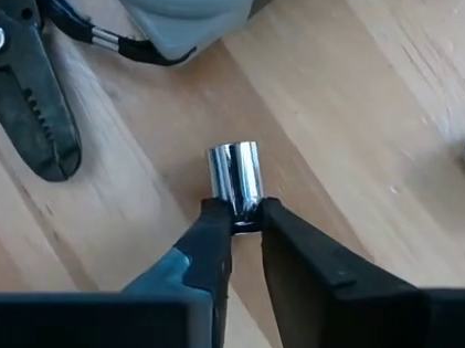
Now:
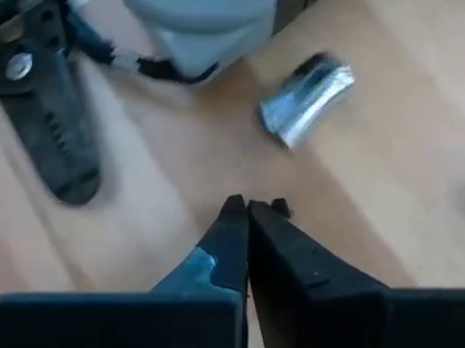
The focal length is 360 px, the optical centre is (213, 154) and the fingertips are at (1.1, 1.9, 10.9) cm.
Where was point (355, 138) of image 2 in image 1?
[318, 117]
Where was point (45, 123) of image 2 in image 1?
[24, 99]
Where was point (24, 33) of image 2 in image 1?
out of view
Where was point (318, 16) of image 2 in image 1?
out of view
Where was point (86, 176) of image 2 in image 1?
[68, 152]
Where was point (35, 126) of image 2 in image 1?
[12, 102]
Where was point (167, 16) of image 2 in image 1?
out of view
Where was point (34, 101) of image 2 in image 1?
[10, 76]
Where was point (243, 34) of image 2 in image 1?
[221, 21]
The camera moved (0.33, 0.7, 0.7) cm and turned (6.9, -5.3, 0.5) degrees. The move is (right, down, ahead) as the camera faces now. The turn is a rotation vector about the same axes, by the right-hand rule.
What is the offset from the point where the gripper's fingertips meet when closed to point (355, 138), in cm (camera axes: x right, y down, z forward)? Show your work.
In image 1: (318, 117)
Lens distortion: small
Corrected for the turn = (318, 117) rotated by (-6.9, 5.3, -0.5) degrees = (354, 159)
Disparity in y = 159 − 138 = 21 px
Pixels from centre = 159 − 154 = 5 px
Depth = (focal length × move down − pixels from centre × move ahead) / disparity = (360 × 0.7 − 5 × 0.7) / 21 = (252 − 3.5) / 21 = 248.5 / 21 = 11.8 cm
Right of the camera = (x − centre x) × depth / focal length = (355 − 213) × 11.8 / 360 = 4.7 cm
Down from the camera = (y − centre y) × depth / focal length = (138 − 154) × 11.8 / 360 = -0.5 cm
Offset = (right, down, depth) − fingertips = (4.7, -0.5, 11.8) − (1.1, 1.9, 10.9) = (3.6, -2.4, 0.9) cm
Would the fingertips close on that exact spot? no
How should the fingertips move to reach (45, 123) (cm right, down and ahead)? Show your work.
In image 1: (24, 99)
Lens distortion: small
Corrected for the turn = (24, 99) rotated by (-6.9, 5.3, -0.5) degrees = (66, 146)
Disparity in y = 146 − 123 = 23 px
Pixels from centre = 146 − 154 = -8 px
Depth = (focal length × move down − pixels from centre × move ahead) / disparity = (360 × 0.7 − (-8) × 0.7) / 23 = (252 − (-5.6)) / 23 = 257.6 / 23 = 11.2 cm
Right of the camera = (x − centre x) × depth / focal length = (45 − 213) × 11.2 / 360 = -5.2 cm
Down from the camera = (y − centre y) × depth / focal length = (123 − 154) × 11.2 / 360 = -1.0 cm
Offset = (right, down, depth) − fingertips = (-5.2, -1.0, 11.2) − (1.1, 1.9, 10.9) = (-6.3, -2.9, 0.3) cm
Would the fingertips close on that exact spot? no
